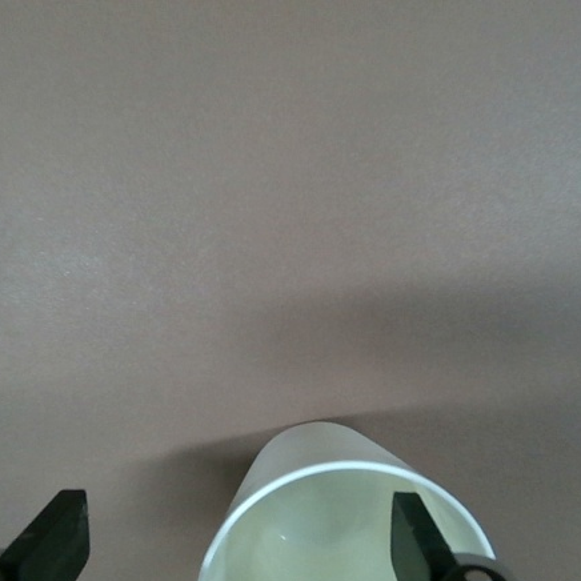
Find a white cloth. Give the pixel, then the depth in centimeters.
There isn't a white cloth in this view.
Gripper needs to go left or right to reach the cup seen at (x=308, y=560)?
right
